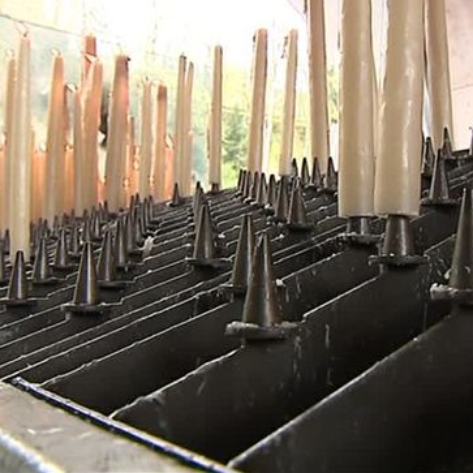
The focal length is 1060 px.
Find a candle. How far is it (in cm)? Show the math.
Pixel: (21, 155)
Opposite edges: (24, 35), (24, 254)
Size in the image = 254 - 35 = 219 px
Physical size ≈ 25.5 cm
Depth = focal length * physical size / size in the image = 1060 * 25.5 / 219 = 123.4 cm
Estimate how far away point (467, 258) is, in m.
0.57
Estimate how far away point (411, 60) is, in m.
0.67
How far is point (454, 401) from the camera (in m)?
0.55
